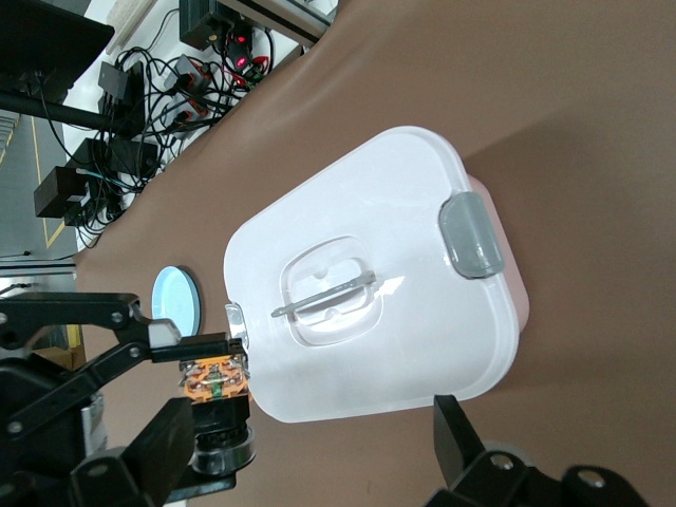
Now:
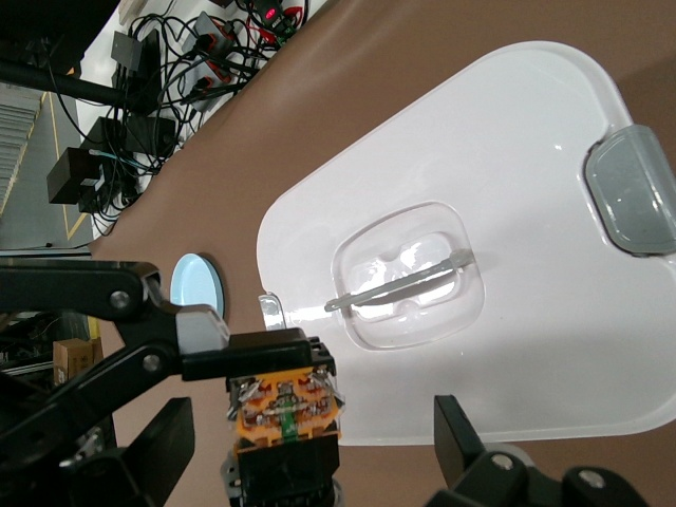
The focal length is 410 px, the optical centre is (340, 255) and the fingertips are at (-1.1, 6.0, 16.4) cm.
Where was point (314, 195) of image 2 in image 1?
[266, 227]
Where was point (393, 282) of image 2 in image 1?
[318, 295]
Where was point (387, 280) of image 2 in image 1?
[316, 293]
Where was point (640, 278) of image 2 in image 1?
[469, 293]
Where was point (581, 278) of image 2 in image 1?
[438, 293]
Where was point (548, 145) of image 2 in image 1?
[418, 200]
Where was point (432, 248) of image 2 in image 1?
[349, 270]
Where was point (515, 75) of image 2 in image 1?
[398, 150]
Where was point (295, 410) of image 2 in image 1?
[220, 381]
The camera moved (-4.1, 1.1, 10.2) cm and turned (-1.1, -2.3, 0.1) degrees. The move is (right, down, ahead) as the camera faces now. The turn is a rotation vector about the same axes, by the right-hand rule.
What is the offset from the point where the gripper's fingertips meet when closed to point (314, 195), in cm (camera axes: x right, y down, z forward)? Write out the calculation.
Match in image 1: (266, 227)
Lens distortion: small
Without the rotation = (266, 227) rotated by (1.1, 2.3, -0.1) degrees = (283, 219)
Parallax in x = 283 - 314 = -31 px
Pixels from centre = 283 - 340 = -57 px
Depth = (focal length * move right - pixels from centre * move ahead) / parallax = (410 * (-4.1) - (-57) * 10.2) / (-31) = (-1681 - (-581.4)) / (-31) = -1099.6 / (-31) = 35.5 cm
Right of the camera = (x - centre x) * depth / focal length = (314 - 340) * 35.5 / 410 = -2.3 cm
Down from the camera = (y - centre y) * depth / focal length = (195 - 255) * 35.5 / 410 = -5.2 cm
From the fingertips = (right, down, depth) - fingertips = (-2.3, -5.2, 35.5) - (-1.1, 6.0, 16.4) = (-1.2, -11.2, 19.1) cm
Between the fingers? no
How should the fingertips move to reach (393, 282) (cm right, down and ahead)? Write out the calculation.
Match in image 1: (318, 295)
Lens distortion: small
Without the rotation = (318, 295) rotated by (1.1, 2.3, -0.1) degrees = (335, 287)
Parallax in x = 335 - 393 = -58 px
Pixels from centre = 335 - 340 = -5 px
Depth = (focal length * move right - pixels from centre * move ahead) / parallax = (410 * (-4.1) - (-5) * 10.2) / (-58) = (-1681 - (-51)) / (-58) = -1630 / (-58) = 28.1 cm
Right of the camera = (x - centre x) * depth / focal length = (393 - 340) * 28.1 / 410 = 3.6 cm
Down from the camera = (y - centre y) * depth / focal length = (282 - 255) * 28.1 / 410 = 1.9 cm
From the fingertips = (right, down, depth) - fingertips = (3.6, 1.9, 28.1) - (-1.1, 6.0, 16.4) = (4.7, -4.1, 11.7) cm
Between the fingers? no
